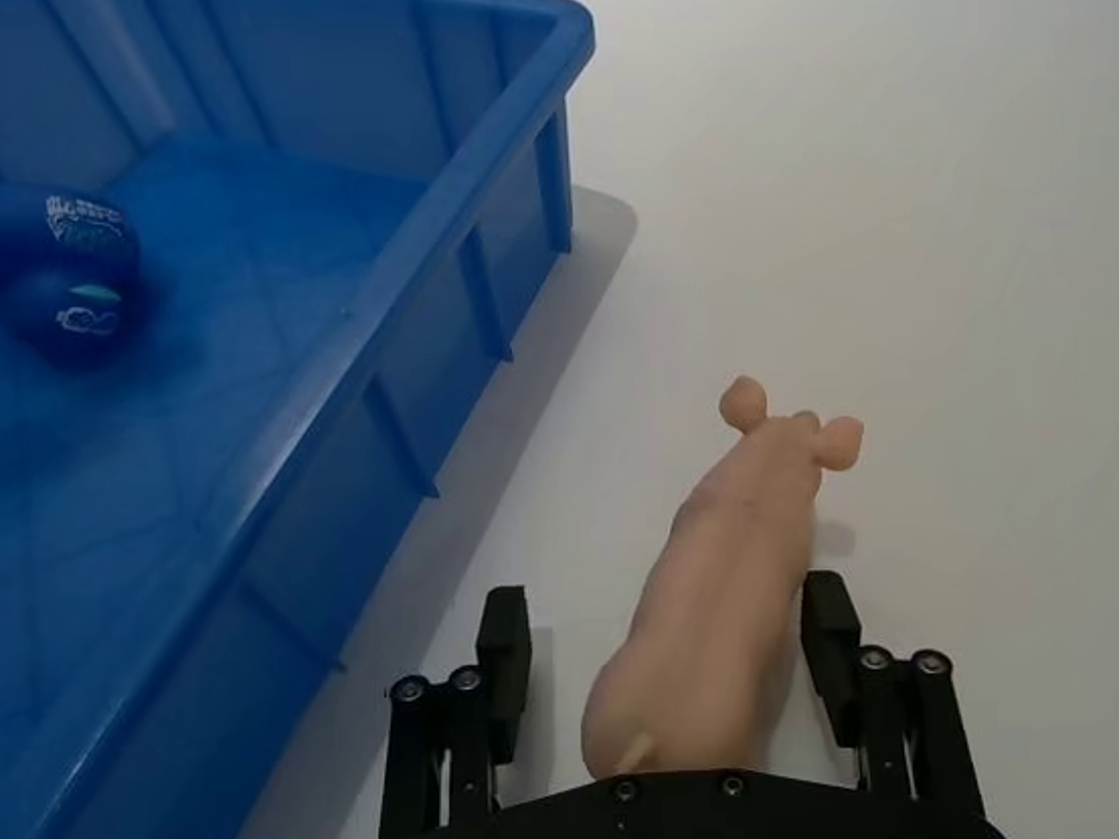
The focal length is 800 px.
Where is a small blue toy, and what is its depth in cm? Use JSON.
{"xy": [67, 245], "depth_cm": 21.0}
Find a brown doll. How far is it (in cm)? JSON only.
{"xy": [678, 700], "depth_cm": 13.8}
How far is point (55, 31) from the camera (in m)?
0.244
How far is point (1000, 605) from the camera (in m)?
0.192
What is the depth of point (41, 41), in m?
0.241
